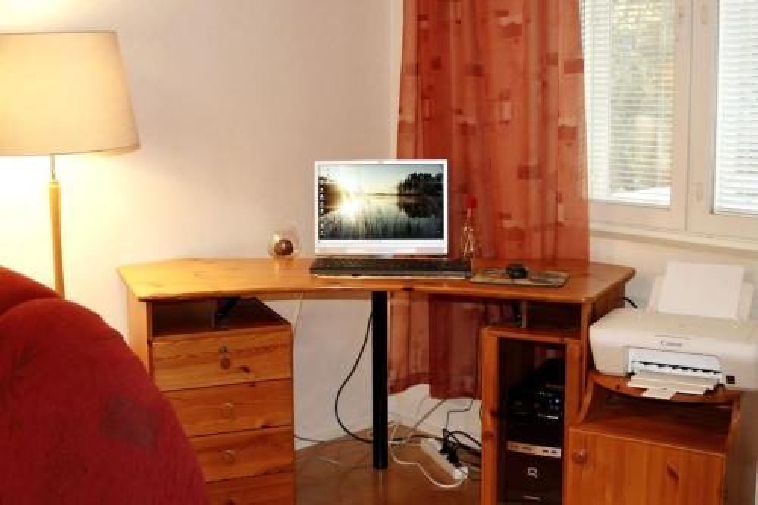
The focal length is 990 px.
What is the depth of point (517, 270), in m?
2.74
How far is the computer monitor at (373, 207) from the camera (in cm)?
300.4
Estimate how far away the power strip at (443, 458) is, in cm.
339.2
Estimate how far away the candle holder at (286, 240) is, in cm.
313.5
